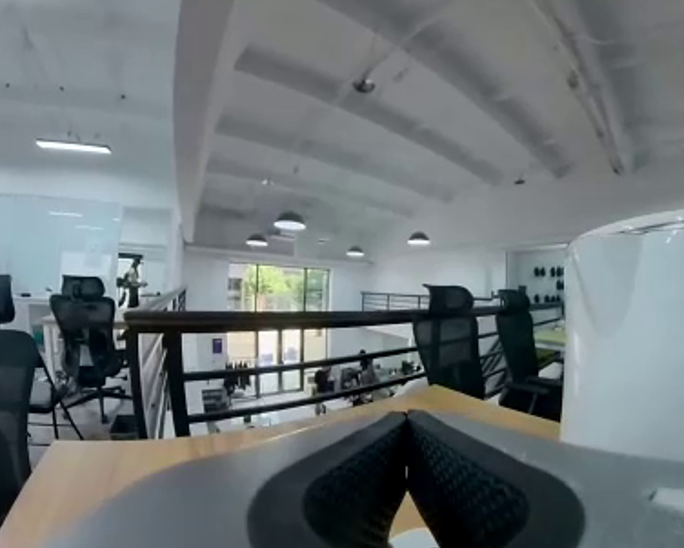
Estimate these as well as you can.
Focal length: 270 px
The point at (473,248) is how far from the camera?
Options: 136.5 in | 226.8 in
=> 226.8 in
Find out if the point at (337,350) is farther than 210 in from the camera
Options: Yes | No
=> Yes
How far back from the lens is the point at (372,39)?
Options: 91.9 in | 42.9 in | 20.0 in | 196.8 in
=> 91.9 in
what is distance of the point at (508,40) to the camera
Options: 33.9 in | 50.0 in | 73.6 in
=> 73.6 in
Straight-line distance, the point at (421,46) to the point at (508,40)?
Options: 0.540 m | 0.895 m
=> 0.895 m
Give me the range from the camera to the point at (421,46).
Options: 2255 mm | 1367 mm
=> 2255 mm
